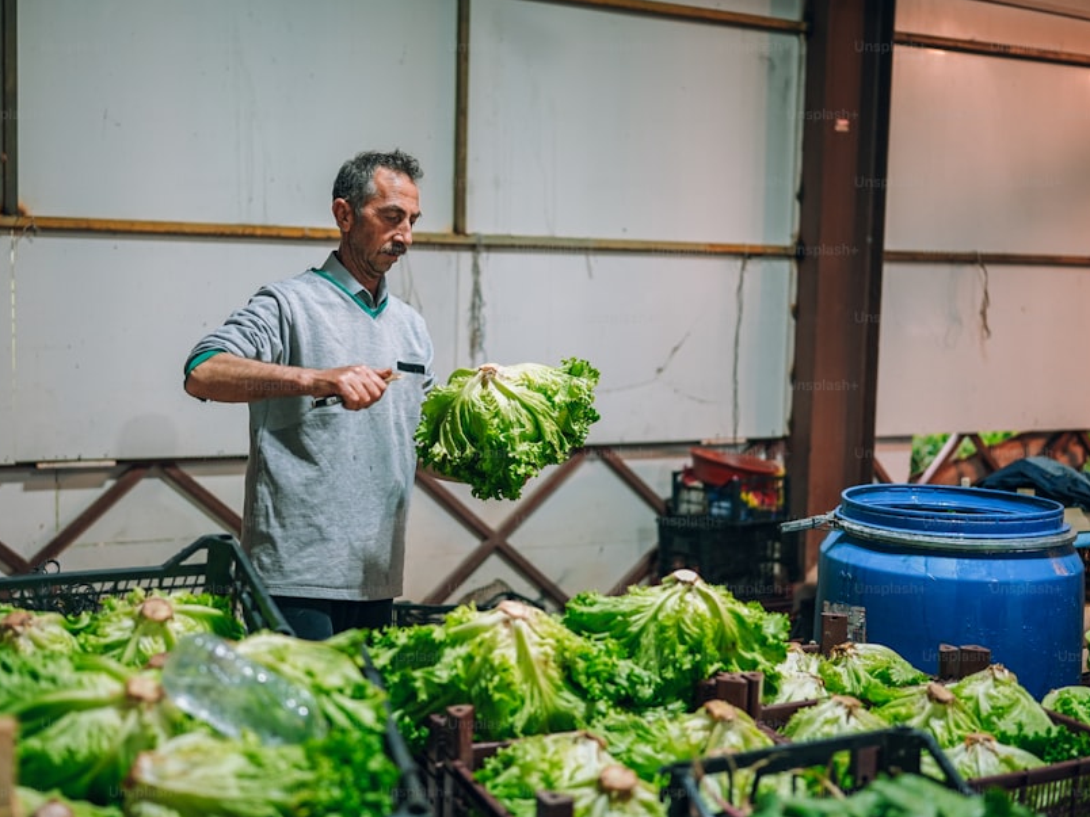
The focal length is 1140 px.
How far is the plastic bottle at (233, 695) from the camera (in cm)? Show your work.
Endpoints: (173, 646), (322, 736)
Physical size ~ 27.8 cm
Size in the image = sqrt((322 - 173)**2 + (736 - 646)**2) = 174 px
Depth = focal length * physical size / size in the image = 1140 * 27.8 / 174 = 182.1 cm
